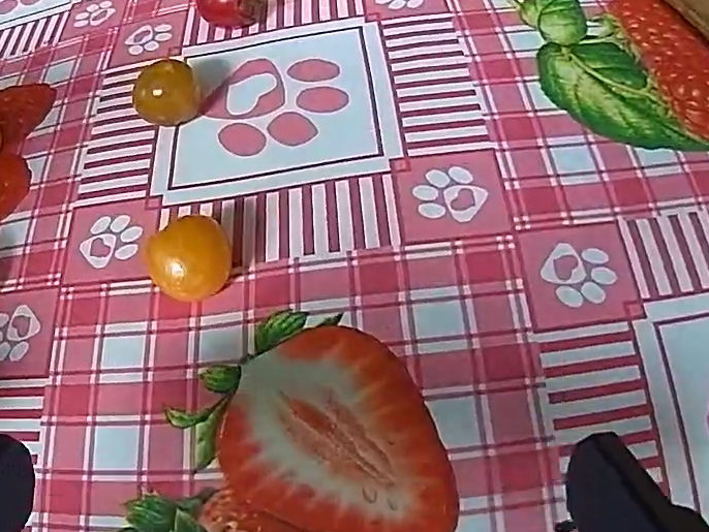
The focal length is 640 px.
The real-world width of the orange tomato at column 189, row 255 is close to 2 cm.
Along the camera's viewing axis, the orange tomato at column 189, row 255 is 16 cm out.
